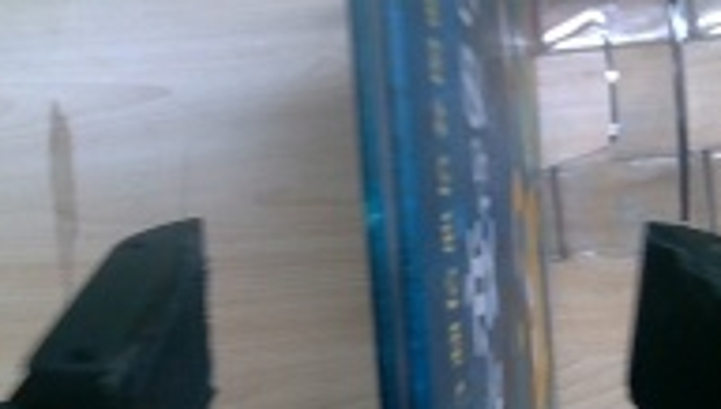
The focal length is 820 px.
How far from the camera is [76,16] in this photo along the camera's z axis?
0.376 metres

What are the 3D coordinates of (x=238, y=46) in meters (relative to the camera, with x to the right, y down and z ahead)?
(-0.057, -0.073, 0.385)

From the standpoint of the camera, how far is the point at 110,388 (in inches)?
2.77

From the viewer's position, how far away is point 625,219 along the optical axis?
0.404 metres

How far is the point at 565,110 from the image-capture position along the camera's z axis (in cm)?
40.0

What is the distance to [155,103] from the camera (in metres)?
0.379

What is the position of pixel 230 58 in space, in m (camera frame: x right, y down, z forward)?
(-0.060, -0.067, 0.385)

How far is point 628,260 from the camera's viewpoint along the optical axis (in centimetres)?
40.8

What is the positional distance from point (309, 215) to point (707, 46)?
217 millimetres

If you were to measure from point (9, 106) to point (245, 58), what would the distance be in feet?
0.359

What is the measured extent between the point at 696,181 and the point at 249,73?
227 millimetres

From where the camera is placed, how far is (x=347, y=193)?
0.389 metres

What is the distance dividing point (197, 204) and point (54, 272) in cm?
7.2

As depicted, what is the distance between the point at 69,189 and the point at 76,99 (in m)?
0.041

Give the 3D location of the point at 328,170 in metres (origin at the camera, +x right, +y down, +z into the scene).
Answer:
(-0.015, -0.015, 0.388)

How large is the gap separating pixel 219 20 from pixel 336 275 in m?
0.131

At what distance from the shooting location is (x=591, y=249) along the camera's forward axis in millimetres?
403

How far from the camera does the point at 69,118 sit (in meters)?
0.373
